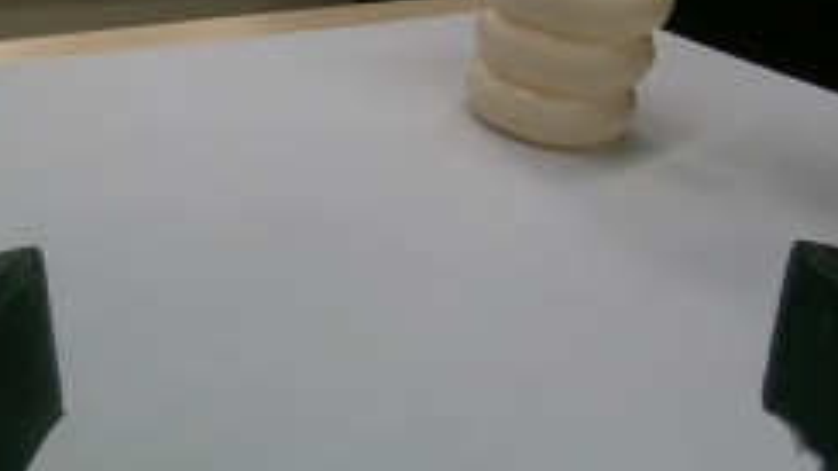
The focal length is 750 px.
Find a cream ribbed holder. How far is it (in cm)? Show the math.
Position in the image: (575, 8)
Endpoints: (479, 26), (651, 61)
Size in pixels = sqrt((651 - 479)^2 + (61 - 26)^2) = 176 px
Physical size: about 9.5 cm
Distance = focal length * physical size / size in pixels = 750 * 9.5 / 176 = 40.5 cm
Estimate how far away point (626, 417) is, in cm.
24.8
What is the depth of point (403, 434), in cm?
23.1
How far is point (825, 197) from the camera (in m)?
0.412
